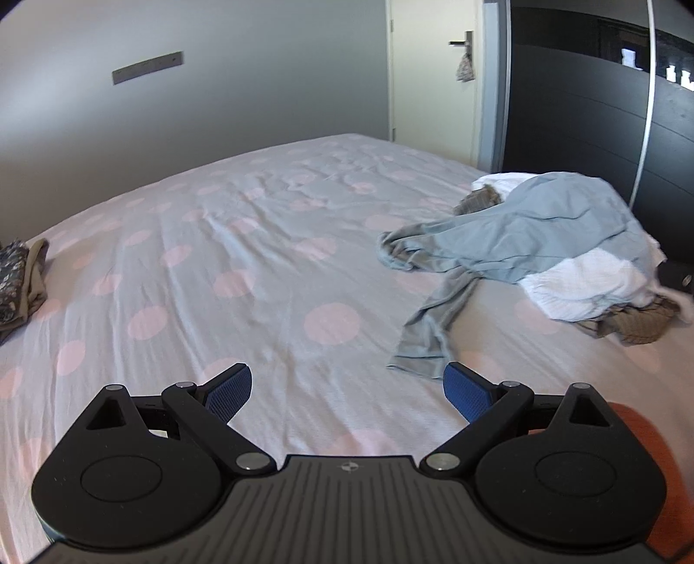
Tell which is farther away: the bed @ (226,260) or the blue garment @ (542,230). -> The bed
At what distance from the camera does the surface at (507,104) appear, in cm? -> 144.4 cm
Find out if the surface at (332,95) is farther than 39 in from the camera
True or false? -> True
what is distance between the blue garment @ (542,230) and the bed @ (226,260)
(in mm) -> 489 mm
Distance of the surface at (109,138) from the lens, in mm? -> 1212 mm
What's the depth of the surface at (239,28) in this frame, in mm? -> 1325 mm
